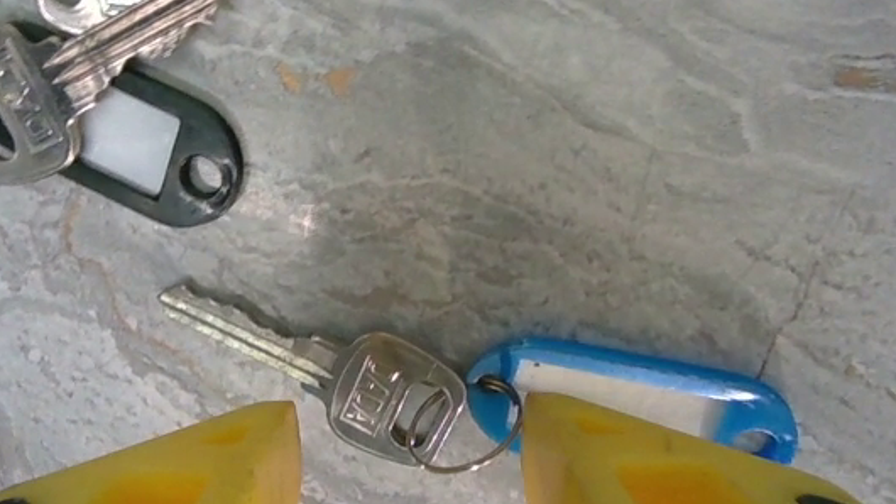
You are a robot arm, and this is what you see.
- Moving the blue tag at pixel [656, 391] away from the photo's centre by pulling: which side is the puller on, left or right?
- right
- Going to the blue tag at pixel [656, 391] after the silver key at pixel [371, 398], would the gripper head left or right?
- right
